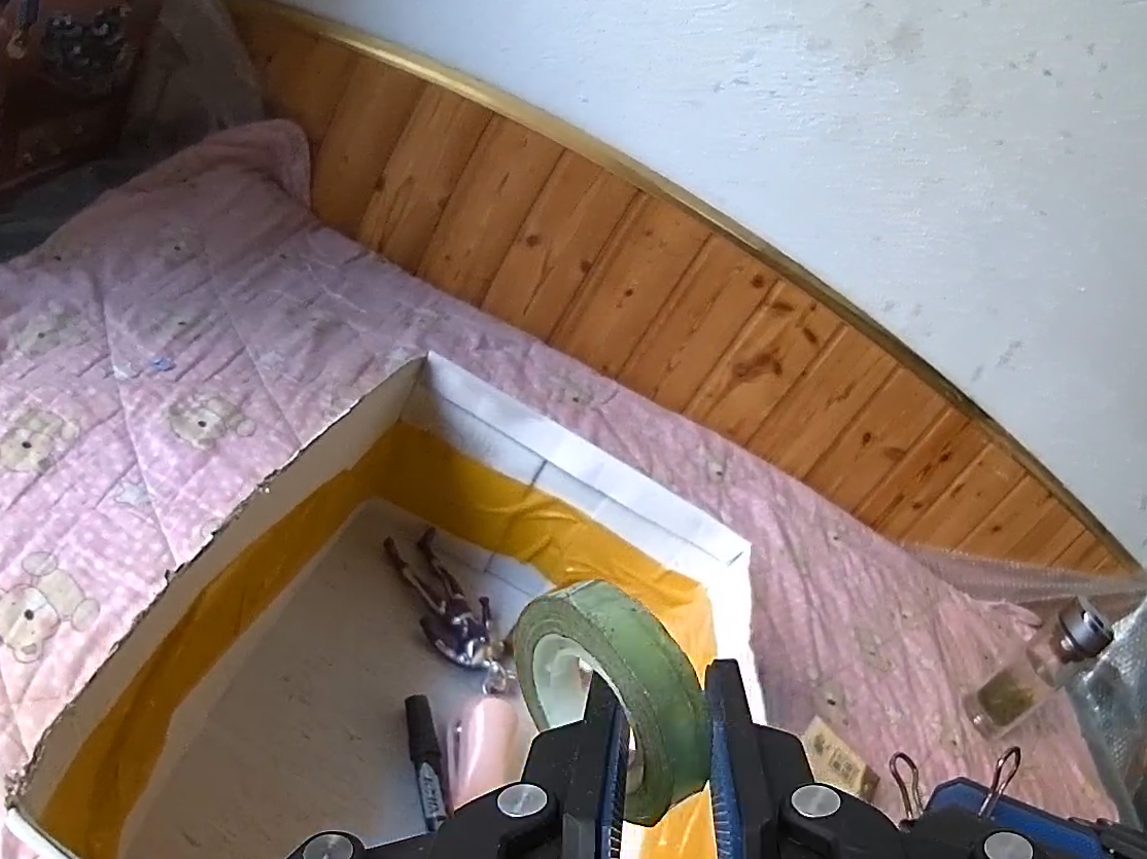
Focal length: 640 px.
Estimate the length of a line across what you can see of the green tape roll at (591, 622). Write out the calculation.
True size ≈ 4.7 cm
Edge pixels: (538, 597), (692, 794)
Apparent size = sqrt((692 - 538)^2 + (794 - 597)^2) = 250 px
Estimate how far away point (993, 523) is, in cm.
85.3
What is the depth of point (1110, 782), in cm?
73.6
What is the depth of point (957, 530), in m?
0.860
